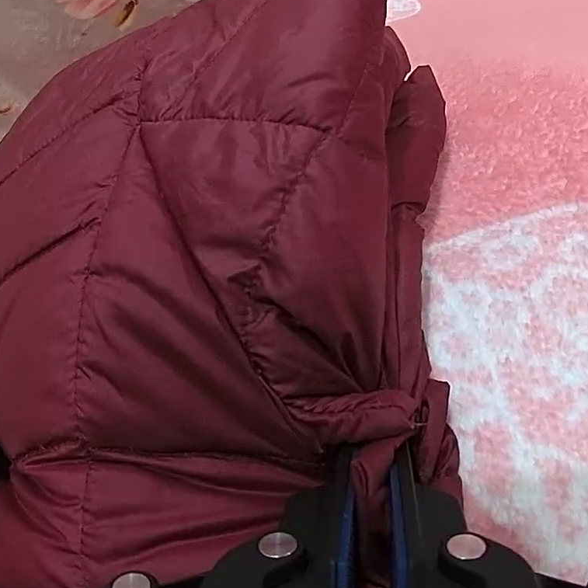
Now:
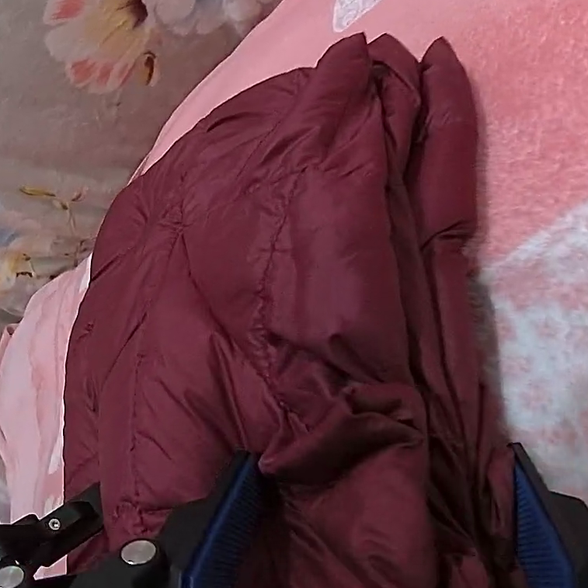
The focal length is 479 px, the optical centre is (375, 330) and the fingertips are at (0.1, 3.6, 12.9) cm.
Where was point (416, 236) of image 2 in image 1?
[388, 199]
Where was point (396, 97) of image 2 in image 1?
[391, 88]
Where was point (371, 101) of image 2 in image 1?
[383, 77]
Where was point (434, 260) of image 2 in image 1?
[400, 224]
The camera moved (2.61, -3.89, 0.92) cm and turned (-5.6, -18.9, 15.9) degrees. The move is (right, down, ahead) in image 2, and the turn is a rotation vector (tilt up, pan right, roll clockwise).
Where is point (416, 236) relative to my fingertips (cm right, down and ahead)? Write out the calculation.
Match in image 1: (388, 199)
Lens distortion: small
With the camera's turn undone = (388, 199) rotated by (5.6, 18.9, -15.9) degrees = (507, 117)
Disparity in y = 117 − 236 = -119 px
Pixels from centre = 117 − 330 = -213 px
Depth = (focal length × move down − pixels from centre × move ahead) ÷ disparity = (479 × (-3.89) − (-213) × 0.92) ÷ (-119) = (-1863.31 − (-195.96)) ÷ (-119) = -1667.35 ÷ (-119) = 14.0 cm
Right of the camera = (x − centre x) × depth ÷ focal length = (416 − 375) × 14.0 ÷ 479 = 1.2 cm
Down from the camera = (y − centre y) × depth ÷ focal length = (236 − 330) × 14.0 ÷ 479 = -2.7 cm
From the fingertips = (right, down, depth) − fingertips = (1.2, -2.7, 14.0) − (0.1, 3.6, 12.9) = (1.1, -6.3, 1.1) cm
Between the fingers? no
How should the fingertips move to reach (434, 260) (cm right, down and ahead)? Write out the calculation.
Match in image 1: (400, 224)
Lens distortion: small
With the camera's turn undone = (400, 224) rotated by (5.6, 18.9, -15.9) degrees = (527, 139)
Disparity in y = 139 − 260 = -121 px
Pixels from centre = 139 − 330 = -191 px
Depth = (focal length × move down − pixels from centre × move ahead) ÷ disparity = (479 × (-3.89) − (-191) × 0.92) ÷ (-121) = (-1863.31 − (-175.72)) ÷ (-121) = -1687.59 ÷ (-121) = 13.9 cm
Right of the camera = (x − centre x) × depth ÷ focal length = (434 − 375) × 13.9 ÷ 479 = 1.7 cm
Down from the camera = (y − centre y) × depth ÷ focal length = (260 − 330) × 13.9 ÷ 479 = -2.0 cm
From the fingertips = (right, down, depth) − fingertips = (1.7, -2.0, 13.9) − (0.1, 3.6, 12.9) = (1.6, -5.6, 1.0) cm
Between the fingers? no
